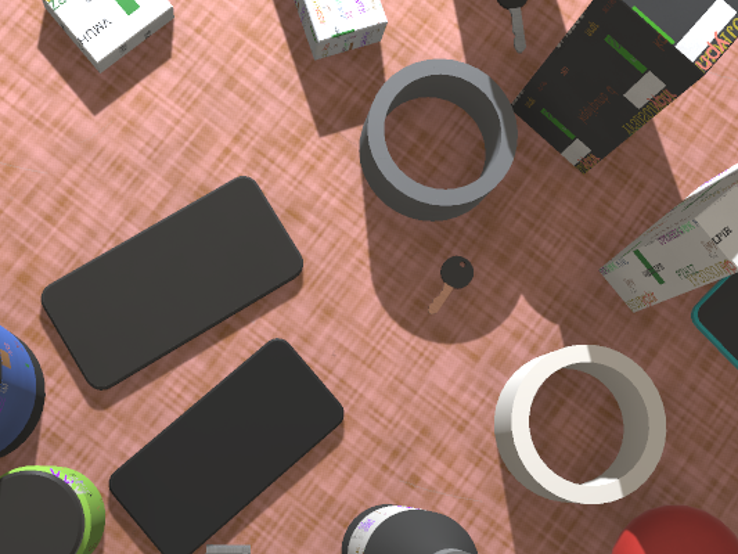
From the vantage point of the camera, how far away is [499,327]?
803 millimetres

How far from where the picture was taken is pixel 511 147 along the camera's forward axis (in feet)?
2.537

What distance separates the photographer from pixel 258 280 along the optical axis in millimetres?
780

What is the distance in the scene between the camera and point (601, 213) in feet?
2.704

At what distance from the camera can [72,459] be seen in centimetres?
75.6

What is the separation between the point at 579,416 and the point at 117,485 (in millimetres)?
303

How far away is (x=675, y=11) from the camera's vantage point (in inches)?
24.60

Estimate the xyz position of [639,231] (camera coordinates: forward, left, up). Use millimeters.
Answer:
(825, -183, 31)

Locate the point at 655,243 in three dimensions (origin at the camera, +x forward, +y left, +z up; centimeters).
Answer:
(71.3, -16.8, 2.0)

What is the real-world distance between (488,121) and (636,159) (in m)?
0.112

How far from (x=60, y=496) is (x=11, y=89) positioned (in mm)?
291

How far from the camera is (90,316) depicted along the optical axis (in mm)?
763

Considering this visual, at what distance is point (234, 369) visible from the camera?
2.550 feet

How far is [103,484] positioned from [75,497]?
0.111 metres
